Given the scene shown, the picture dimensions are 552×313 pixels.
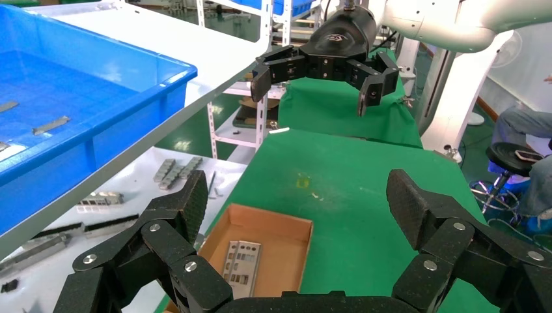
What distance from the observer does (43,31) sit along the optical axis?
44.6cm

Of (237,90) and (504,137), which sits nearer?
(237,90)

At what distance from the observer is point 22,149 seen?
0.989ft

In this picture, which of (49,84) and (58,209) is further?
(49,84)

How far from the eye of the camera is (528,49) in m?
2.597

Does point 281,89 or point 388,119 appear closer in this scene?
point 388,119

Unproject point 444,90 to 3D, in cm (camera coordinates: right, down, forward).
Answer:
(101.5, -41.7, 169.8)

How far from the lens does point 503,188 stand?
191.7cm

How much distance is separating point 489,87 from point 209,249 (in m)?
3.769

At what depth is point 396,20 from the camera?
20.25 inches

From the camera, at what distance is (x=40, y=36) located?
1.486ft

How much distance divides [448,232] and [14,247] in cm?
30.7

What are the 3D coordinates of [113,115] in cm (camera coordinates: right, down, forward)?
(-16.6, -4.5, 28.6)

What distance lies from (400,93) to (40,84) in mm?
1361

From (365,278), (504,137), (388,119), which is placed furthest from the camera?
(504,137)

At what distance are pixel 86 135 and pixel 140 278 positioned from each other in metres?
0.211

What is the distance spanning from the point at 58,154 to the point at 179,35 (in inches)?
23.81

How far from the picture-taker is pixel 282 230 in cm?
59.0

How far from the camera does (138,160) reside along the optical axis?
3.252ft

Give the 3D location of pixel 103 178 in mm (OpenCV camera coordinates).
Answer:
(-185, 20, 301)

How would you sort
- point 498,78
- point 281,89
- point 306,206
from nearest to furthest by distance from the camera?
point 306,206
point 281,89
point 498,78

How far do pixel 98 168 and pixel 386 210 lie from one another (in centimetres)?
59.3

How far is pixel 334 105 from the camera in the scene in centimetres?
141.1
